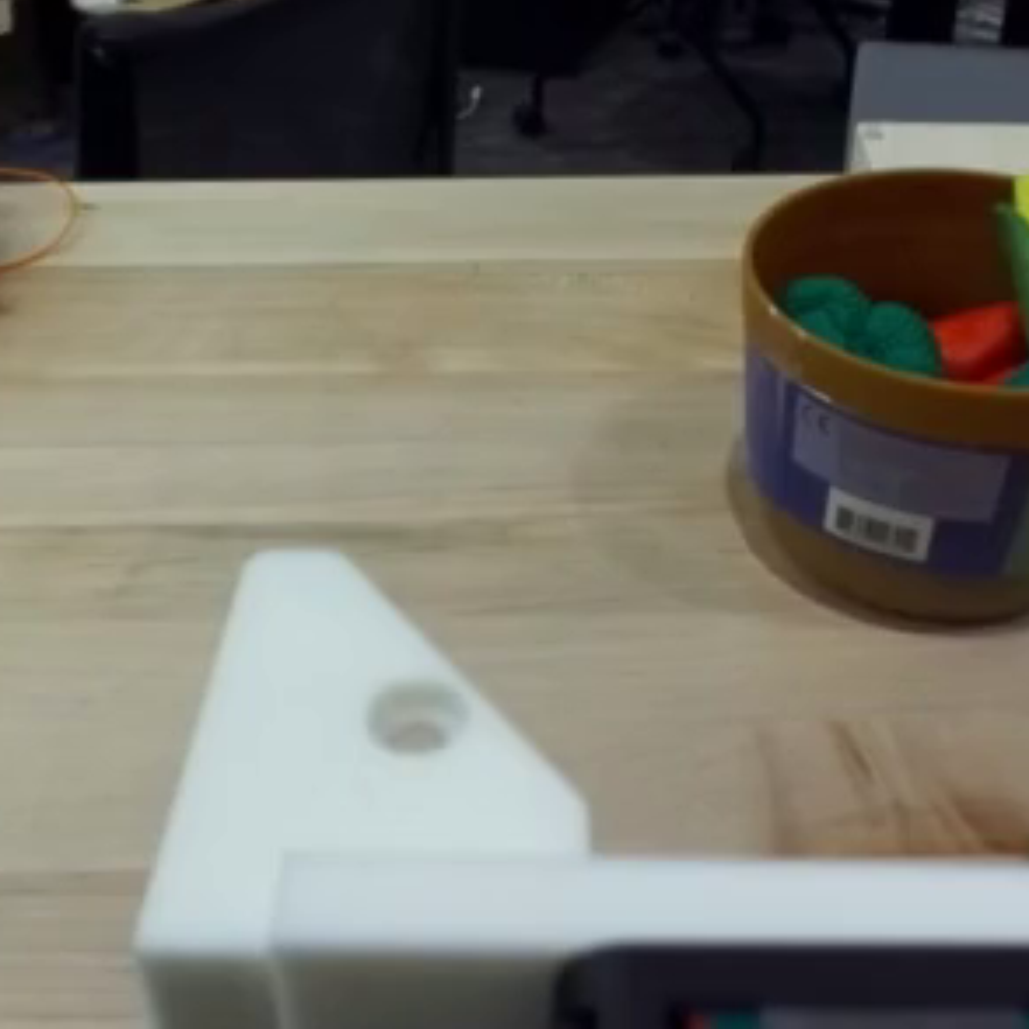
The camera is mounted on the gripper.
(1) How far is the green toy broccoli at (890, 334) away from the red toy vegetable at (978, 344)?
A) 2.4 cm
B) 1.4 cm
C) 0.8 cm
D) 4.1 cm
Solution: D
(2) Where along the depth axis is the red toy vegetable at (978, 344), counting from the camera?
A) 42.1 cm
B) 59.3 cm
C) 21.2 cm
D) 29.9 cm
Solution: A
